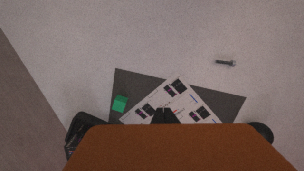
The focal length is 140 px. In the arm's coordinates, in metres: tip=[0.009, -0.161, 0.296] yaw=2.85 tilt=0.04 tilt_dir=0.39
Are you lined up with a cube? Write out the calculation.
Cube: pixel (120, 103)
Where the gripper would land: (159, 62)
Error right in the image: about -0.098 m
Error up in the image: about -0.094 m
Image right, in the arm's axes = (cos(yaw), sin(yaw)) = (cos(2.85), sin(2.85)) = (-0.958, 0.287)
Image up, in the arm's axes = (-sin(yaw), cos(yaw)) = (-0.287, -0.958)
Move = error right * image right + error up * image up = -0.098 * (-0.958, 0.287) + (-0.094) * (-0.287, -0.958) = (0.121, 0.062) m
Goal = tip + move = (0.009, -0.161) + (0.121, 0.062) = (0.130, -0.099) m
Distance to move = sqrt(0.121^2 + 0.062^2) = 0.136 m
Lined up (within 0.02 m)? 0.136 >= 0.02, so no
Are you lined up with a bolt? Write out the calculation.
Bolt: pixel (230, 63)
Where the gripper would land: (159, 62)
Error right in the image: about 0.160 m
Error up in the image: about -0.001 m
Image right, in the arm's axes = (cos(yaw), sin(yaw)) = (cos(2.85), sin(2.85)) = (-0.958, 0.287)
Image up, in the arm's axes = (-sin(yaw), cos(yaw)) = (-0.287, -0.958)
Move = error right * image right + error up * image up = 0.160 * (-0.958, 0.287) + (-0.001) * (-0.287, -0.958) = (-0.153, 0.047) m
Goal = tip + move = (0.009, -0.161) + (-0.153, 0.047) = (-0.144, -0.114) m
Distance to move = sqrt((-0.153)^2 + 0.047^2) = 0.160 m
Lined up (within 0.02 m)? 0.160 >= 0.02, so no
